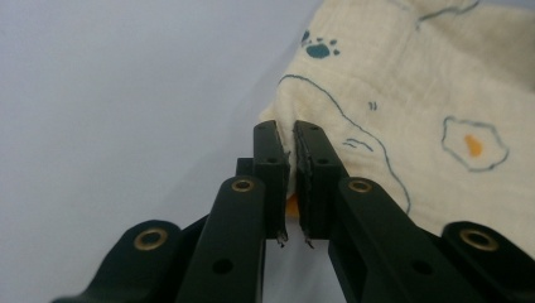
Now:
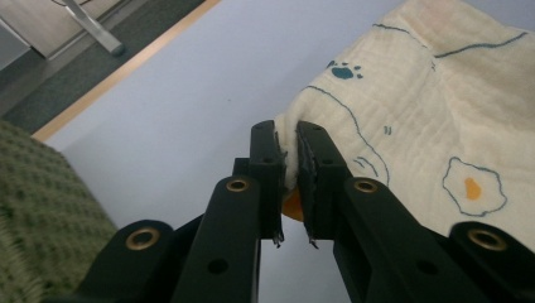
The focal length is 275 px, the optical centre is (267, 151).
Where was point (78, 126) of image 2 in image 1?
out of view
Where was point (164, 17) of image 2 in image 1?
out of view
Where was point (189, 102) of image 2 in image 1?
out of view
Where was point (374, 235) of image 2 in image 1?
on the gripper
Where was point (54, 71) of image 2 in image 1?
out of view
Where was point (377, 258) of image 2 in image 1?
on the gripper
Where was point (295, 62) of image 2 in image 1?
out of view
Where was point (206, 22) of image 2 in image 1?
out of view
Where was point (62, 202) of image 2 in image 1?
out of view
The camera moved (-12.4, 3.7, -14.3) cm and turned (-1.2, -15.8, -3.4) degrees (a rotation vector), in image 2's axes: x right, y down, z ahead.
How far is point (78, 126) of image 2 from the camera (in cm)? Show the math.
Match in image 1: out of view, so can't triangulate
Depth ~ 30.9 cm
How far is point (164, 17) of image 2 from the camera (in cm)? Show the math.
Match in image 1: out of view, so can't triangulate
Depth ~ 137.7 cm
